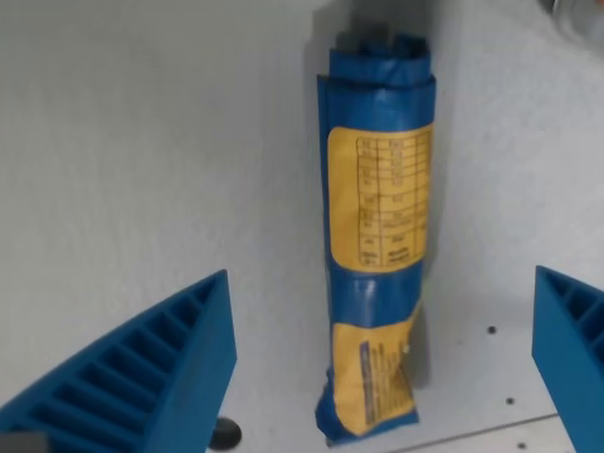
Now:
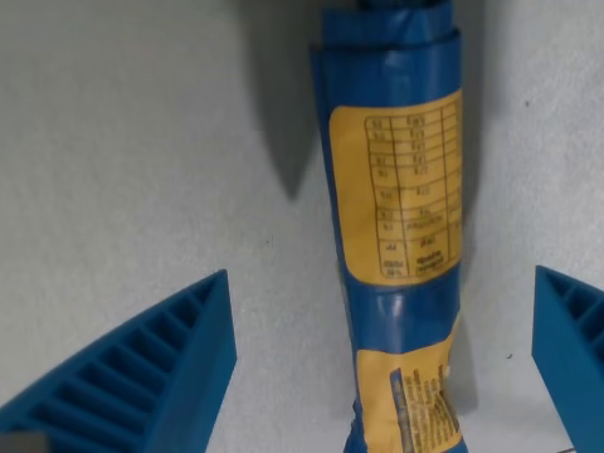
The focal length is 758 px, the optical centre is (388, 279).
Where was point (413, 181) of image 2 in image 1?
[390, 191]
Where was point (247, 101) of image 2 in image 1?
[263, 115]
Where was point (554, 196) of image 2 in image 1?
[504, 213]
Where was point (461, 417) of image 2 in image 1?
[415, 389]
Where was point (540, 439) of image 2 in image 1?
[481, 415]
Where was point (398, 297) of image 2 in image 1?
[371, 282]
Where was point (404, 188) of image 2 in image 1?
[383, 195]
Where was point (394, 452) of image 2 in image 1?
[358, 411]
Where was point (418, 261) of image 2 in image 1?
[389, 254]
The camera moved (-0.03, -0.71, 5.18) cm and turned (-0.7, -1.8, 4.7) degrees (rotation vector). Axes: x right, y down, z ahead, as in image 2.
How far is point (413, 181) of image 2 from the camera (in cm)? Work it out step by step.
In image 1: (390, 191)
Lens distortion: small
Without the rotation = (390, 191) rotated by (0.7, 1.8, -4.7) degrees = (406, 181)
Disparity in x = 406 − 413 = -7 px, too small to triangulate
Depth by eye ≈ 19.2 cm
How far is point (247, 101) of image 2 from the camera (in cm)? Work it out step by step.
In image 1: (263, 115)
Lens distortion: small
Without the rotation = (263, 115) rotated by (0.7, 1.8, -4.7) degrees = (274, 116)
Disparity in x = 274 − 247 = 27 px
Pixels from centre = 274 − 388 = -114 px
Depth = (focal length × move right − pixels from centre × move ahead) ÷ disparity = (758 × (-0.03) − (-114) × 5.18) ÷ 27 = (-22.74 − (-590.52)) ÷ 27 = 567.78 ÷ 27 = 21.0 cm
